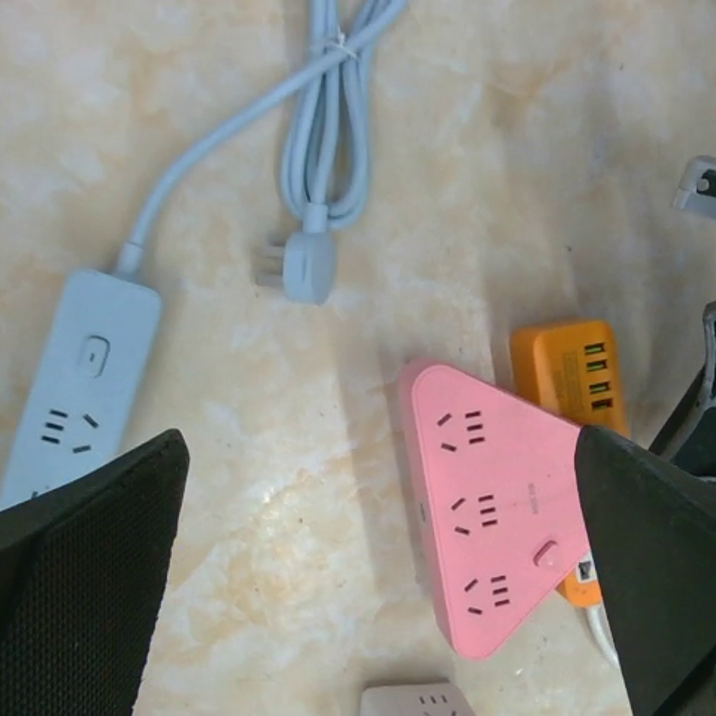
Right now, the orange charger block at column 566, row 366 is 0.222 metres from the gripper tips.
